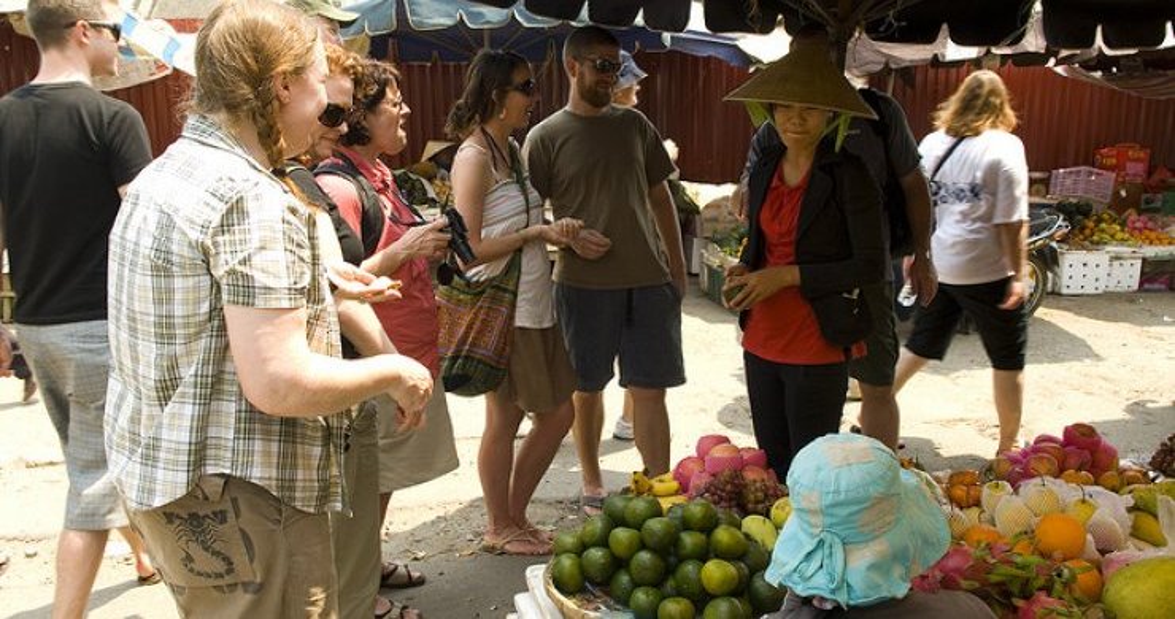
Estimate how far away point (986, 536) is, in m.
2.649
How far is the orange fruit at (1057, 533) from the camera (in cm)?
255.9
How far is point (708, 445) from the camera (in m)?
3.221
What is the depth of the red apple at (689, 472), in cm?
306.4
